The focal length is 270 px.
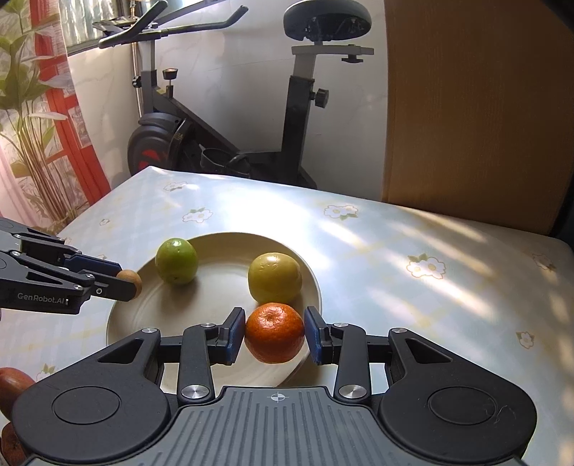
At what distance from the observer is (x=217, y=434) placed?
1.79 inches

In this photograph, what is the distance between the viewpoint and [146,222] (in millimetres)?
409

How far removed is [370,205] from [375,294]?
17.0 cm

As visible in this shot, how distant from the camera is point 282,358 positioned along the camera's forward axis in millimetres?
129

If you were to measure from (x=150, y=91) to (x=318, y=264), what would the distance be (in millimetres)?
977

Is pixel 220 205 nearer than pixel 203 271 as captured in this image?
No

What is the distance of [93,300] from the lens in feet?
0.934

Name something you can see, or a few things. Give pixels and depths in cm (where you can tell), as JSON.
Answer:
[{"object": "exercise bike", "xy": [206, 129], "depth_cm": 85.2}, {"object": "orange mandarin", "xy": [274, 333], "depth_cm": 12.4}, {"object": "reddish-brown fruit", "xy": [14, 384]}, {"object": "wooden panel", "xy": [466, 107], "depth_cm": 25.4}]

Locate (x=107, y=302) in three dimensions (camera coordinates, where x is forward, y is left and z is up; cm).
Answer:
(28.3, 21.1, -6.0)

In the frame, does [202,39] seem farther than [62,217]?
Yes

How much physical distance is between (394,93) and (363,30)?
37.2cm

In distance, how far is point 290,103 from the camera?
2.265ft

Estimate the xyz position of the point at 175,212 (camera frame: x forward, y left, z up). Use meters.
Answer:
(0.418, 0.169, 0.067)

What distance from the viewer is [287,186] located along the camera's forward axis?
446mm

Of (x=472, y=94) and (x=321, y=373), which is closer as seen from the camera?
(x=321, y=373)

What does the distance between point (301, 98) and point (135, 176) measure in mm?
493

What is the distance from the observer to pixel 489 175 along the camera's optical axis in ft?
0.961

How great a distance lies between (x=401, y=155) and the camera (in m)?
0.364
